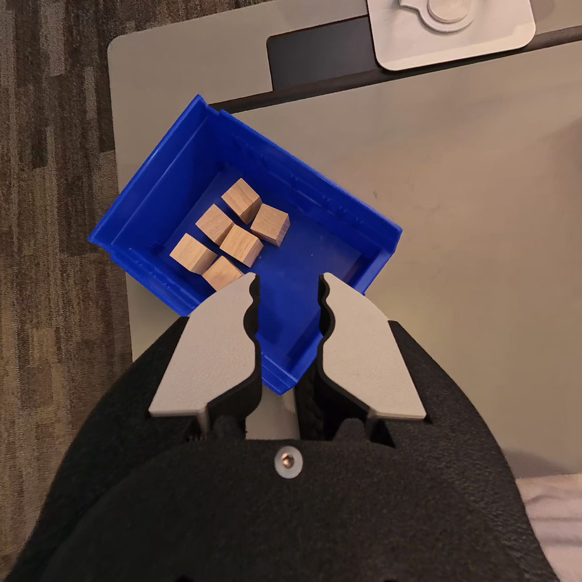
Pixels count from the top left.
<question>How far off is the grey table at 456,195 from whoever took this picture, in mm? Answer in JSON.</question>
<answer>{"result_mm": 348}</answer>
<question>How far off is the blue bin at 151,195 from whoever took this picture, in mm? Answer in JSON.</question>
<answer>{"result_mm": 307}</answer>
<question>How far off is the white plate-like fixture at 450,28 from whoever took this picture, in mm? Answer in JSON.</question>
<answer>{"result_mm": 361}</answer>
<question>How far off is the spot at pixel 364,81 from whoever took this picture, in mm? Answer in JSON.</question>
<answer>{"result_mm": 374}</answer>
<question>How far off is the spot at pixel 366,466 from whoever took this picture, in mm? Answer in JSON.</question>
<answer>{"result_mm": 49}</answer>
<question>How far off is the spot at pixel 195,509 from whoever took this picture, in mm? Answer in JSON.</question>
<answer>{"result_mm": 43}</answer>
